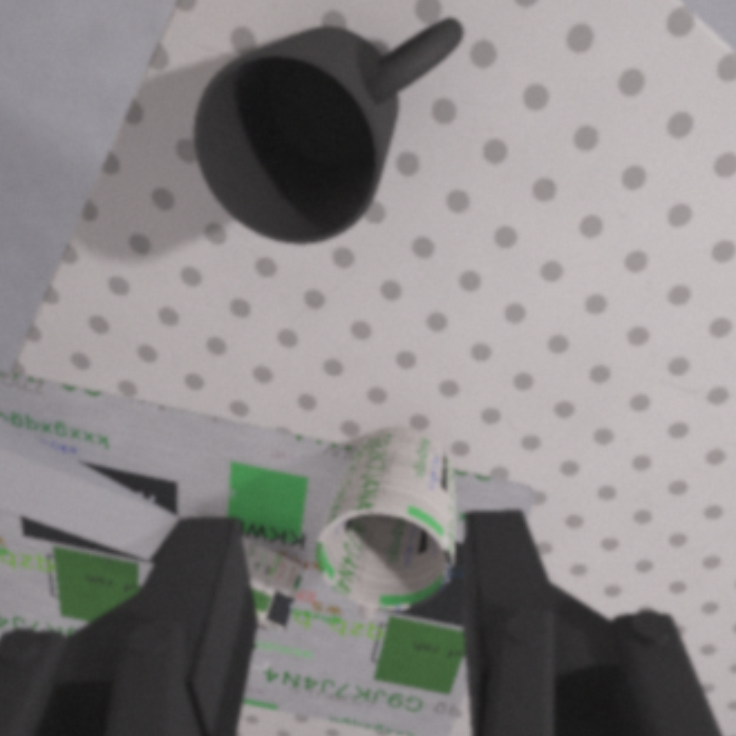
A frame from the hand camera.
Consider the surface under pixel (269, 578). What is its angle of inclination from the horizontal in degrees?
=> 90°
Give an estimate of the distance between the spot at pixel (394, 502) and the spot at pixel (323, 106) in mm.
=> 189 mm
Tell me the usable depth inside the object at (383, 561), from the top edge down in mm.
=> 75 mm
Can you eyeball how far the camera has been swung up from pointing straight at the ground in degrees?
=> 32°
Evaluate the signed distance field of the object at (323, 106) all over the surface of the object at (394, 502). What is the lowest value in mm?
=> 138 mm
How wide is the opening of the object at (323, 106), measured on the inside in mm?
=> 66 mm
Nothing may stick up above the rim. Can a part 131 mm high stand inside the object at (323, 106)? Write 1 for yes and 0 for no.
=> 0
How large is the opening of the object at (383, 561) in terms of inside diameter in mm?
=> 66 mm
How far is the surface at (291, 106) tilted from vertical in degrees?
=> 90°
